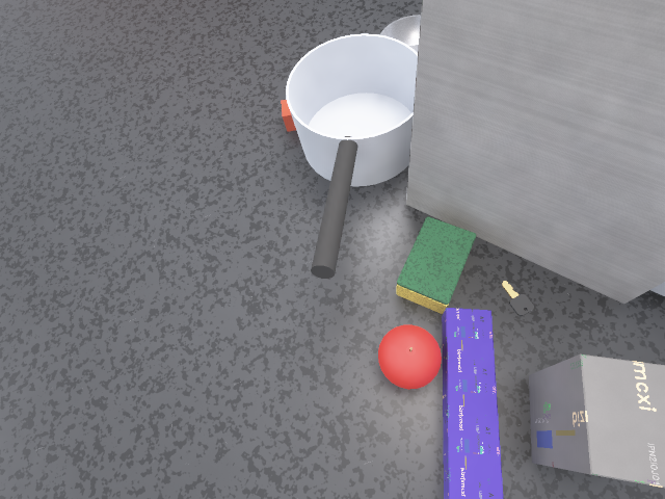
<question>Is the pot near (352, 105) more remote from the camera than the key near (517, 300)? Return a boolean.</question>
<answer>true</answer>
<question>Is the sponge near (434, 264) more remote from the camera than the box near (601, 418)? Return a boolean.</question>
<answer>true</answer>
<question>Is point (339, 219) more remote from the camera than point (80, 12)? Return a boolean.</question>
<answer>false</answer>
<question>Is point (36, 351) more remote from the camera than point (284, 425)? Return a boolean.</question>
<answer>true</answer>
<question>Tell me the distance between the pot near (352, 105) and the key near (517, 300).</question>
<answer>approximately 0.349 m</answer>
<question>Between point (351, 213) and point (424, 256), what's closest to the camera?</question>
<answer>point (424, 256)</answer>
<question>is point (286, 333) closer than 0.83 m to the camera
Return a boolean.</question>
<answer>true</answer>
